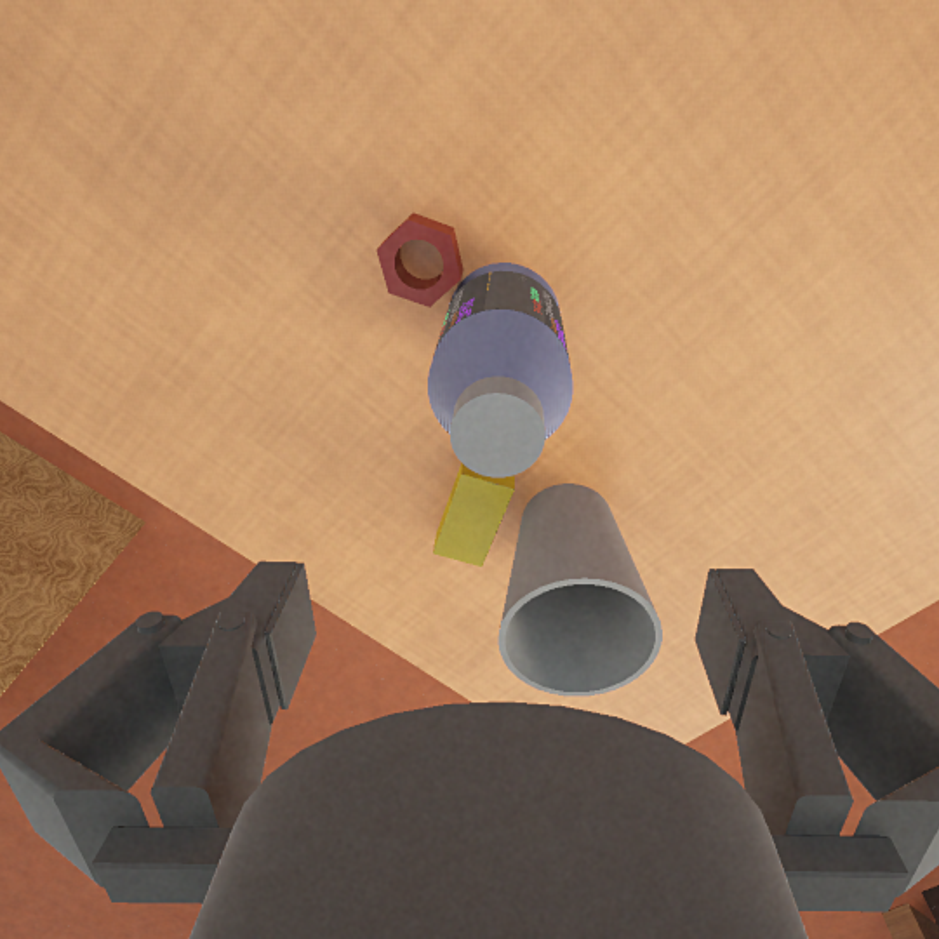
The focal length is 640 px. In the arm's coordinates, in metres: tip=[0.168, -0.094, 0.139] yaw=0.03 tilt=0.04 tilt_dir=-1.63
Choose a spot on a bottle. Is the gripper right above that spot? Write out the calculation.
Bottle: pixel (501, 369)
Where the gripper would land: (509, 449)
Error right in the picture ≈ -0.002 m
Error up in the picture ≈ 0.019 m
Picture right, in the arm's axes = (cos(yaw), sin(yaw)) = (cos(0.03), sin(0.03)) = (1.000, 0.030)
Picture up, in the arm's axes = (-sin(yaw), cos(yaw)) = (-0.030, 1.000)
Move = error right × picture right + error up × picture up = -0.002 × (1.000, 0.030) + 0.019 × (-0.030, 1.000) = (-0.003, 0.019) m
New position = tip + move = (0.168, -0.094) + (-0.003, 0.019) = (0.165, -0.075) m
Length of the move = √((-0.003)² + 0.019²) = 0.019 m
Lined up (within 0.02 m)? 0.019 < 0.02, so yes
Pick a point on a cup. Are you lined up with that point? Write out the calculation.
Cup: pixel (576, 619)
Where the gripper would land: (509, 449)
Error right in the picture ≈ 0.036 m
Error up in the picture ≈ -0.139 m
Picture right, in the arm's axes = (cos(yaw), sin(yaw)) = (cos(0.03), sin(0.03)) = (1.000, 0.030)
Picture up, in the arm's axes = (-sin(yaw), cos(yaw)) = (-0.030, 1.000)
Move = error right × picture right + error up × picture up = 0.036 × (1.000, 0.030) + (-0.139) × (-0.030, 1.000) = (0.040, -0.138) m
New position = tip + move = (0.168, -0.094) + (0.040, -0.138) = (0.208, -0.232) m
Length of the move = √(0.040² + (-0.138)²) = 0.144 m
Lined up (within 0.02 m)? 0.144 ≥ 0.02, so no
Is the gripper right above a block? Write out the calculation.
Block: pixel (472, 515)
Where the gripper would land: (509, 449)
Error right in the picture ≈ -0.019 m
Error up in the picture ≈ -0.094 m
Picture right, in the arm's axes = (cos(yaw), sin(yaw)) = (cos(0.03), sin(0.03)) = (1.000, 0.030)
Picture up, in the arm's axes = (-sin(yaw), cos(yaw)) = (-0.030, 1.000)
Move = error right × picture right + error up × picture up = -0.019 × (1.000, 0.030) + (-0.094) × (-0.030, 1.000) = (-0.016, -0.095) m
New position = tip + move = (0.168, -0.094) + (-0.016, -0.095) = (0.152, -0.189) m
Length of the move = √((-0.016)² + (-0.095)²) = 0.096 m
Lined up (within 0.02 m)? 0.096 ≥ 0.02, so no
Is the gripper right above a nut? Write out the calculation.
Nut: pixel (411, 282)
Where the gripper would land: (509, 449)
Error right in the picture ≈ -0.044 m
Error up in the picture ≈ 0.023 m
Picture right, in the arm's axes = (cos(yaw), sin(yaw)) = (cos(0.03), sin(0.03)) = (1.000, 0.030)
Picture up, in the arm's axes = (-sin(yaw), cos(yaw)) = (-0.030, 1.000)
Move = error right × picture right + error up × picture up = -0.044 × (1.000, 0.030) + 0.023 × (-0.030, 1.000) = (-0.045, 0.022) m
New position = tip + move = (0.168, -0.094) + (-0.045, 0.022) = (0.123, -0.072) m
Length of the move = √((-0.045)² + 0.022²) = 0.050 m
Lined up (within 0.02 m)? 0.050 ≥ 0.02, so no
